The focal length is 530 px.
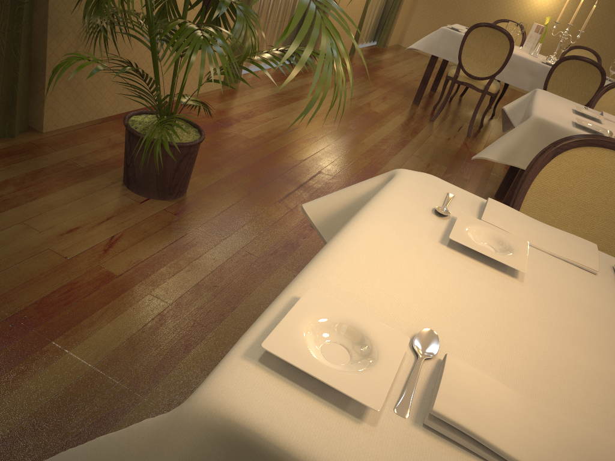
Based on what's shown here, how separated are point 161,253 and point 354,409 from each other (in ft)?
5.09

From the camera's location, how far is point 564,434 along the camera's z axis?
68 cm

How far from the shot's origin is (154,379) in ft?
5.03

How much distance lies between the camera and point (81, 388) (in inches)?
56.6

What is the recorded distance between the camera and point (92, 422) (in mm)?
1360

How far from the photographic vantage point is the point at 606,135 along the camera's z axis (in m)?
2.68

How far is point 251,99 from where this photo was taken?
396cm

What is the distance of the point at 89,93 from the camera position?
9.06 ft

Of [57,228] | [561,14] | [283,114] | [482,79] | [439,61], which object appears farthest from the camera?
[439,61]

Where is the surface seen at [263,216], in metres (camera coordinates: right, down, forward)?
(-0.21, -0.07, 2.53)

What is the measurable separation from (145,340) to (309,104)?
0.89 meters

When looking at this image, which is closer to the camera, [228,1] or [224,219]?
[228,1]

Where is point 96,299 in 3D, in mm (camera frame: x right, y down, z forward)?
(-687, 224, 1739)

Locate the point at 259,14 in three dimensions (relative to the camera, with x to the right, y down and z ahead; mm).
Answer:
(-398, -1781, 4381)

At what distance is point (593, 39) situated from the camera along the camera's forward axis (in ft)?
24.5

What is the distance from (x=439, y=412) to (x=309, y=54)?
1.25 m

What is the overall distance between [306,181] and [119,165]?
1005 mm

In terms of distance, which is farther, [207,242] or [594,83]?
[594,83]

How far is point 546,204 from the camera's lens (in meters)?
1.60

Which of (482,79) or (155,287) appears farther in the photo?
(482,79)

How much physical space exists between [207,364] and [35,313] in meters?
0.54

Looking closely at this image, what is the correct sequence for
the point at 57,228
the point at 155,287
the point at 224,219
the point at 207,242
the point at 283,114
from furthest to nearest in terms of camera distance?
1. the point at 283,114
2. the point at 224,219
3. the point at 207,242
4. the point at 57,228
5. the point at 155,287

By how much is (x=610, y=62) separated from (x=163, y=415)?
8.57 meters
